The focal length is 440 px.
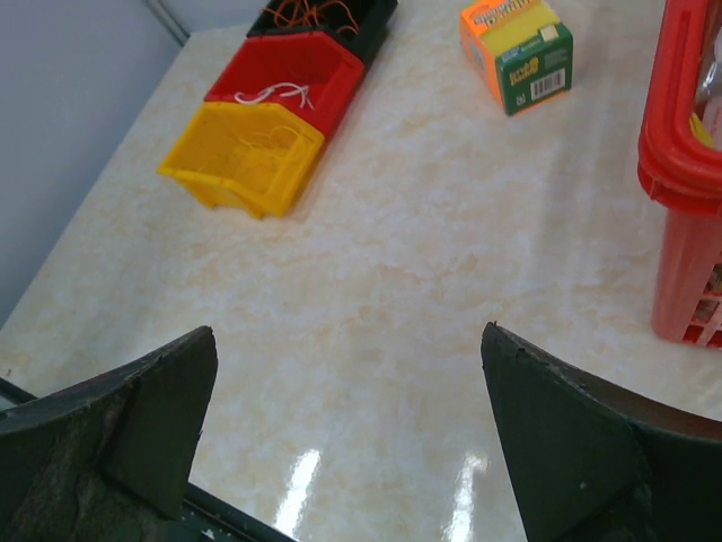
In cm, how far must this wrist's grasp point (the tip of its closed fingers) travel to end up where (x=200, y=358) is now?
4.8

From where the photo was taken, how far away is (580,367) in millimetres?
344

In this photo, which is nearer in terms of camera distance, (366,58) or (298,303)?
(298,303)

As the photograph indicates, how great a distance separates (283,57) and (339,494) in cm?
54.3

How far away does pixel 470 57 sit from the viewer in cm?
51.7

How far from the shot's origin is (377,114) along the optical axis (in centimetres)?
56.3

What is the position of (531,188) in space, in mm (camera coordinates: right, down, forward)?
(167, -85, 431)

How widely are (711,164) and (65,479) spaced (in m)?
0.18

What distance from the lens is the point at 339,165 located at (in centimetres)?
54.7

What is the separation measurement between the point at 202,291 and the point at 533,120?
426mm

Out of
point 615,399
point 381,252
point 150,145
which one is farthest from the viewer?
point 150,145

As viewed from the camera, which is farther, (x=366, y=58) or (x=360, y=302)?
(x=366, y=58)

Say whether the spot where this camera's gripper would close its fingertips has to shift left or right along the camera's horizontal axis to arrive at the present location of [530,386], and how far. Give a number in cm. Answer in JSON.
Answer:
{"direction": "right", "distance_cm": 4.6}

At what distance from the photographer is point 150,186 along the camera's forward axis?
688 millimetres

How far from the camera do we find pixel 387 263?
0.46m

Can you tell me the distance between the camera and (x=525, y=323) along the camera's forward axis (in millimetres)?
375

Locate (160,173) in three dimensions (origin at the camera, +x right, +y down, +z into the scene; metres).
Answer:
(-0.250, -0.127, 0.550)

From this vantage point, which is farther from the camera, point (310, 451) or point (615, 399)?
point (310, 451)

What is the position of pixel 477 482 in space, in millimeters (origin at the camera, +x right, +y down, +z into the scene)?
(89, 159, 335)

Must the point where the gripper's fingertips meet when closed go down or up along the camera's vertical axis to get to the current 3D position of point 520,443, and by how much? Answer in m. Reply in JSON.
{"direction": "down", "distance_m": 0.024}

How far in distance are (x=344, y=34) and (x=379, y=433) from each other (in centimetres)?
55.3

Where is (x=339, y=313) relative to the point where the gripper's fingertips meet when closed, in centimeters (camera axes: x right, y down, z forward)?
(-1.9, 1.9, 30.2)

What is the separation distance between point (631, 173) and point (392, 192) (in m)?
0.23

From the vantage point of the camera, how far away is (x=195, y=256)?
573mm

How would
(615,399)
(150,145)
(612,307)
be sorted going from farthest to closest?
(150,145)
(612,307)
(615,399)

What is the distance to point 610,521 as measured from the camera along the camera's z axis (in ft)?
0.25

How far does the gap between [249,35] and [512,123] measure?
15.56 inches
